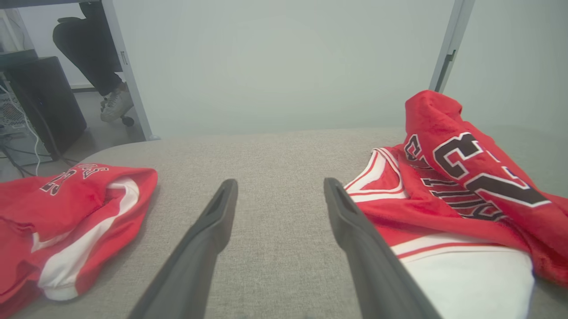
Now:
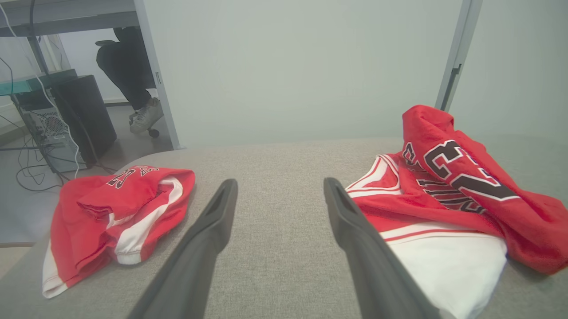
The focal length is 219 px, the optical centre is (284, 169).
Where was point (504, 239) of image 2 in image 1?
[529, 253]
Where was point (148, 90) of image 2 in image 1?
[117, 73]
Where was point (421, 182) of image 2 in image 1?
[427, 182]
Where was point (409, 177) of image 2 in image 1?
[413, 175]
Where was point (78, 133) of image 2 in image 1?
[40, 122]
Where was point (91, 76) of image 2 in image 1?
[55, 57]
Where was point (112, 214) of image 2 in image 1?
[36, 234]
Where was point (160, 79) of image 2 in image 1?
[127, 59]
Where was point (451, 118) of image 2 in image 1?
[460, 107]
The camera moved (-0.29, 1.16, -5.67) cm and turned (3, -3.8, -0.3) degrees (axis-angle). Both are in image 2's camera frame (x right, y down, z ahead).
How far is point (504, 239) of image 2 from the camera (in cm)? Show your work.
In image 1: (529, 253)
Lens distortion: too large to triangulate
Estimated depth ≈ 22.0 cm
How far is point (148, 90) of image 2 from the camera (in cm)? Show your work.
In image 1: (117, 73)
Lens distortion: small
Without the rotation = (117, 73) rotated by (-3, 3.8, 0.3) degrees = (142, 90)
Shift in x = 142 - 148 = -6 px, too small to triangulate
Estimated depth ≈ 158.4 cm
